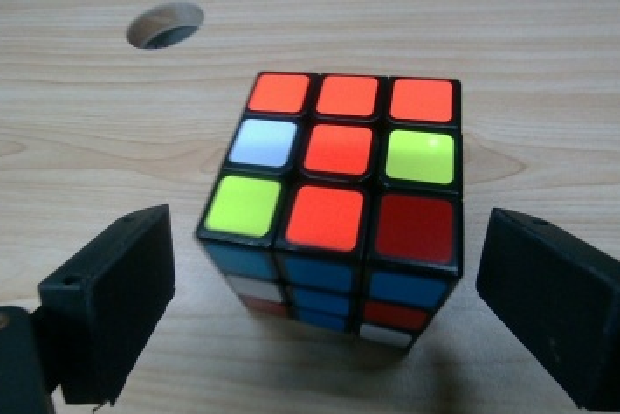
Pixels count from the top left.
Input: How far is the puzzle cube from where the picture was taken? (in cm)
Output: 8.6 cm.
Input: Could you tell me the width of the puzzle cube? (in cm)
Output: 5.3 cm.
